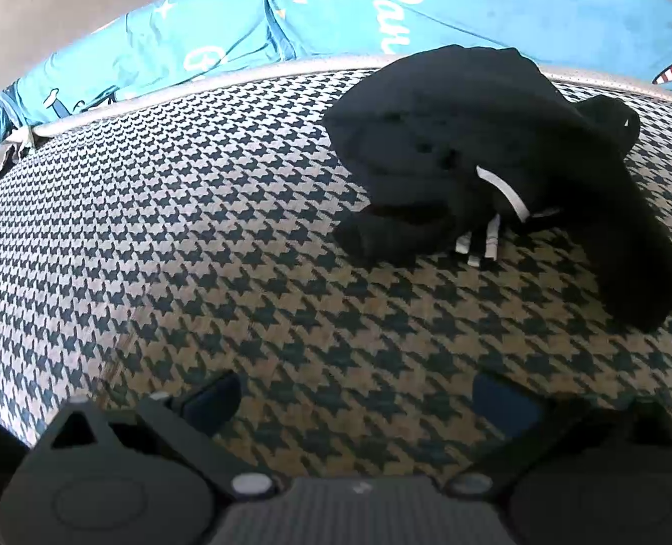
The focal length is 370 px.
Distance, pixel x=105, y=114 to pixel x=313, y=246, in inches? I get 21.0 inches.
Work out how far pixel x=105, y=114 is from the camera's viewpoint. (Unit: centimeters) The depth is 50.9 centimeters.
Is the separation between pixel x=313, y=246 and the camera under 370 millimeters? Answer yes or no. yes
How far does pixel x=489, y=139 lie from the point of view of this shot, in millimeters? Estimated at 201 millimeters.
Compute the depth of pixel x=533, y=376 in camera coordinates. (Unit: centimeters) 15.3 centimeters from the camera.
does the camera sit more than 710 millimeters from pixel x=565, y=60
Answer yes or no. no
